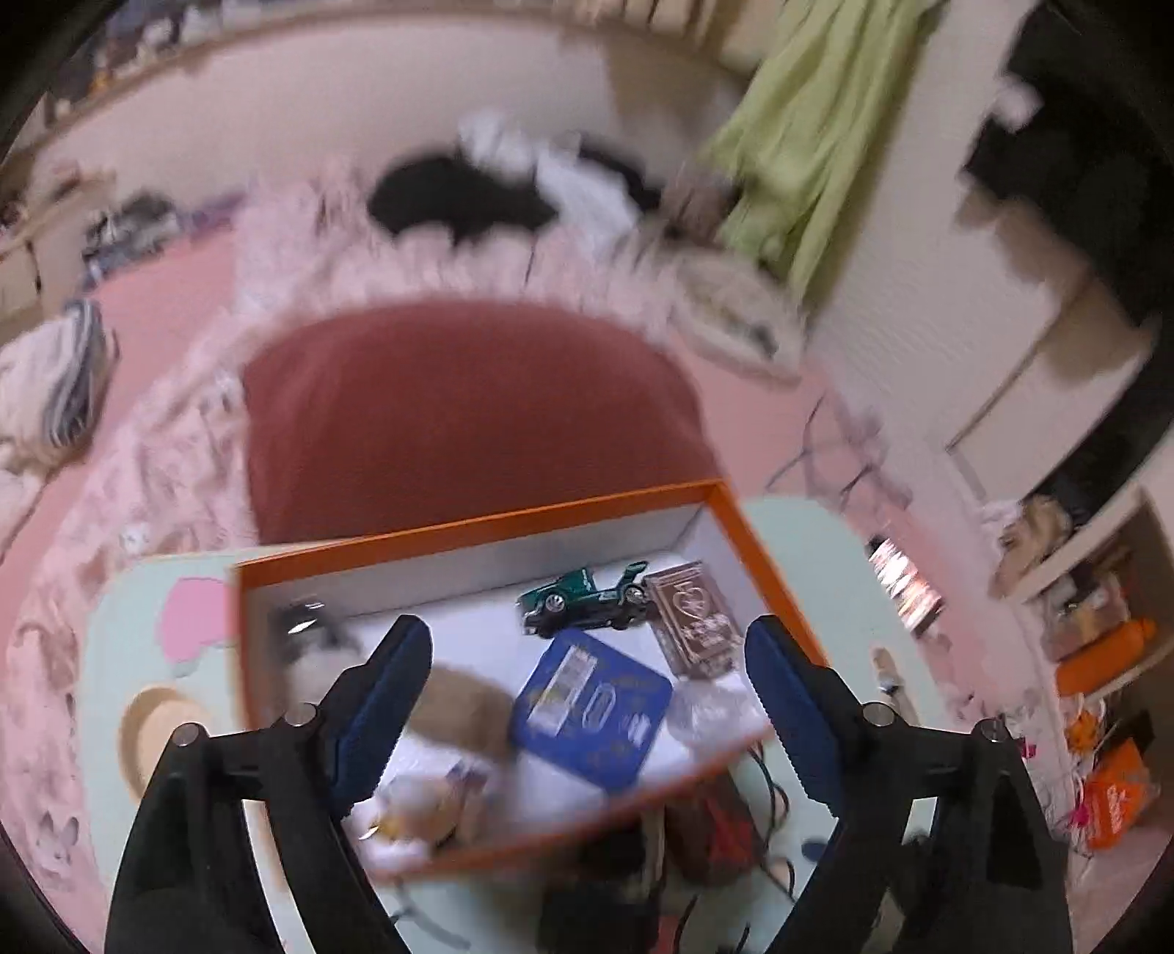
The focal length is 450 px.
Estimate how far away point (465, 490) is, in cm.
24.7
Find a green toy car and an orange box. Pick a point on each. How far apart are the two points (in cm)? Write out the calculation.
Green toy car: at (569, 601), depth ≈ 21.4 cm
Orange box: at (442, 571), depth ≈ 20.3 cm
Offset in the image plane ≈ 6.2 cm
Depth offset = 21.4 - 20.3 = 1.1 cm
Total distance = √(offset in the image plane² + depth offset²) = √(6.2² + 1.1²) = 6.3 cm
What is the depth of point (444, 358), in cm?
25.2
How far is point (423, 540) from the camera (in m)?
0.182
